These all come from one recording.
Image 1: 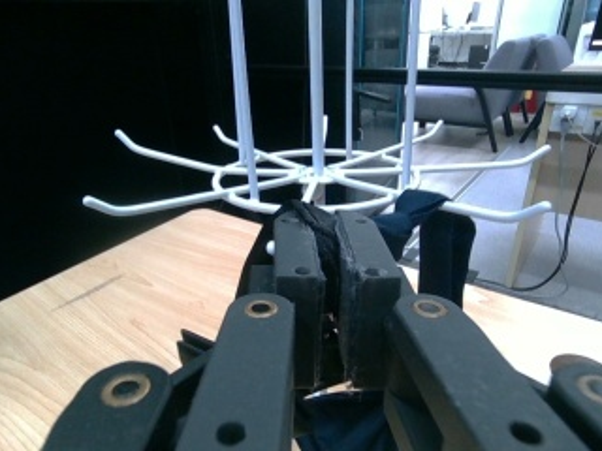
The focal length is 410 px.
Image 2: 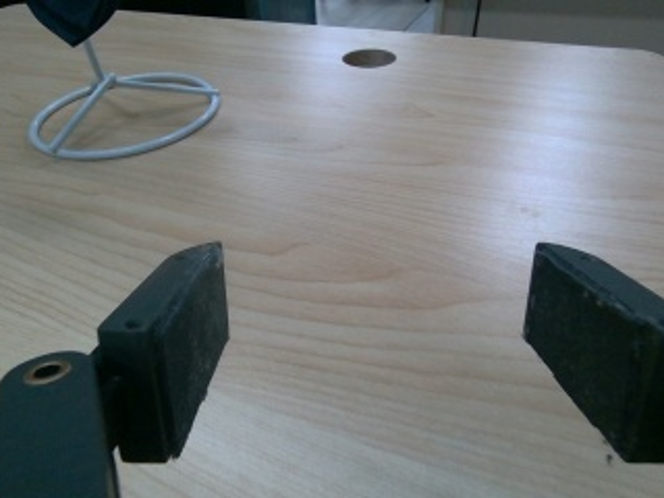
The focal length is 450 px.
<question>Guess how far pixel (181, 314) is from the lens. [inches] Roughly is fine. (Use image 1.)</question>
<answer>17</answer>
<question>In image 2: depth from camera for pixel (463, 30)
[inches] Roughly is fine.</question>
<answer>54</answer>
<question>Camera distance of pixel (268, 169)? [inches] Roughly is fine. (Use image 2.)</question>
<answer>11</answer>
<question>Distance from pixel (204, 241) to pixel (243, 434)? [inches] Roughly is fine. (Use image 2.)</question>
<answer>4</answer>
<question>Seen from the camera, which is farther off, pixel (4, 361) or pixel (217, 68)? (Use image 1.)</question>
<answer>pixel (217, 68)</answer>
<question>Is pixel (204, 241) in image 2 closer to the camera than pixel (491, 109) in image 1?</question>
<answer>yep</answer>
